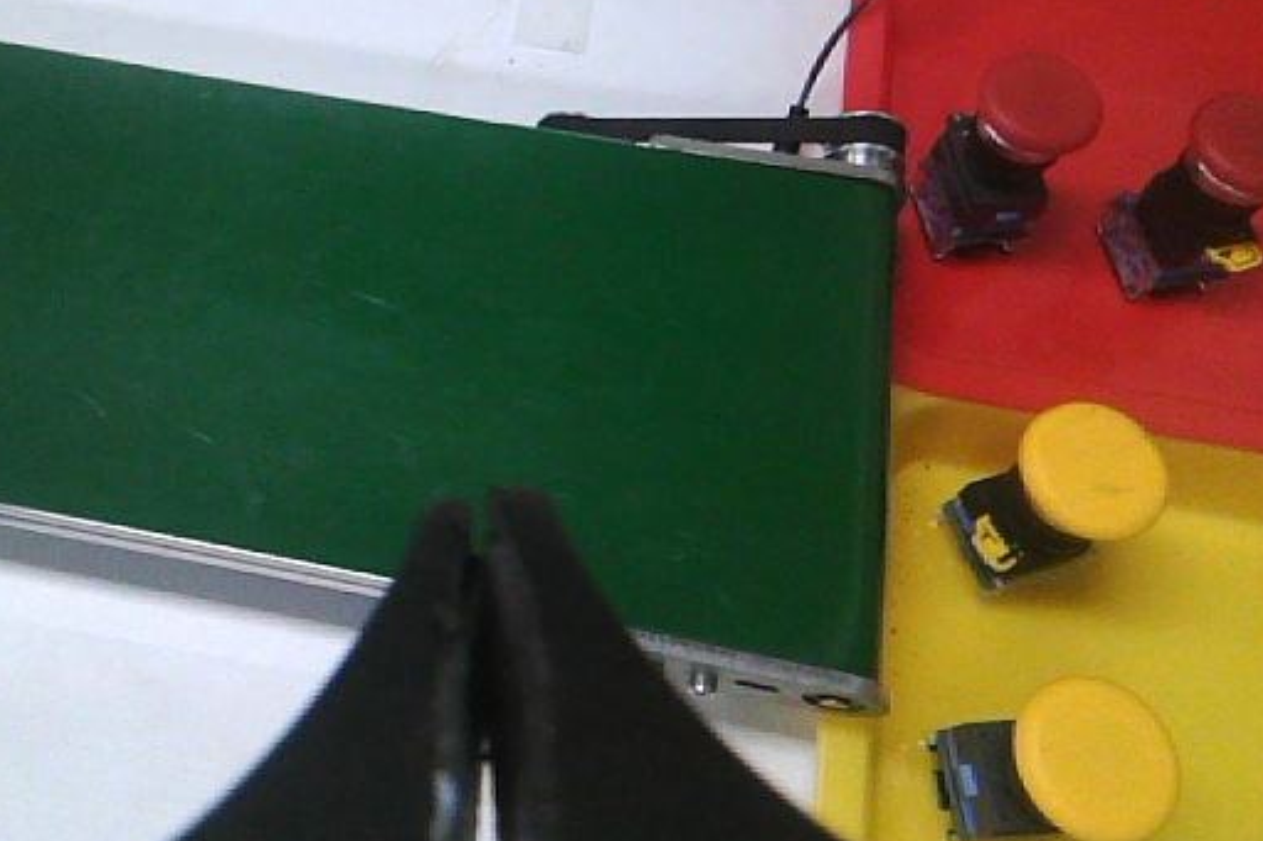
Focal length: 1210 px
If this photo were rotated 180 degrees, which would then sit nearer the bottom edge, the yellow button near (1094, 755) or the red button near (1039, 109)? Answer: the red button
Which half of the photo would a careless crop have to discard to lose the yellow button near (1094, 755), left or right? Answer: right
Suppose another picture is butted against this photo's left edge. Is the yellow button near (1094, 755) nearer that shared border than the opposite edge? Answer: no
